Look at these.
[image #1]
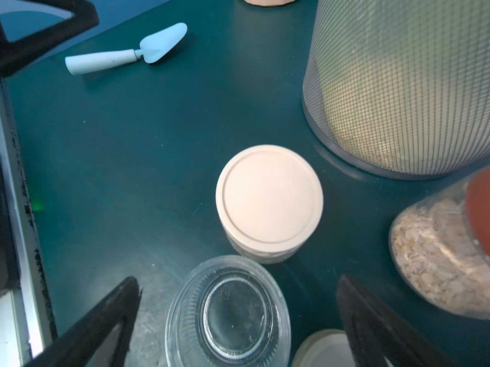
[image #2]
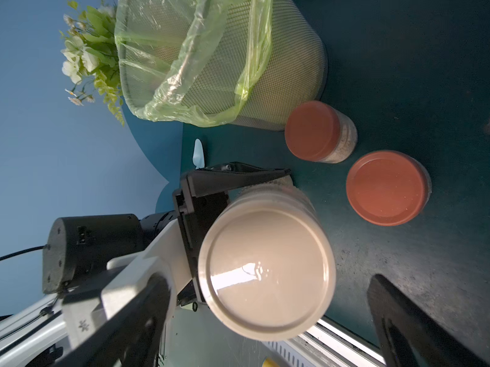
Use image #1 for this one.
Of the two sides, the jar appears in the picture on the right.
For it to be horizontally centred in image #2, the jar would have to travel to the left.
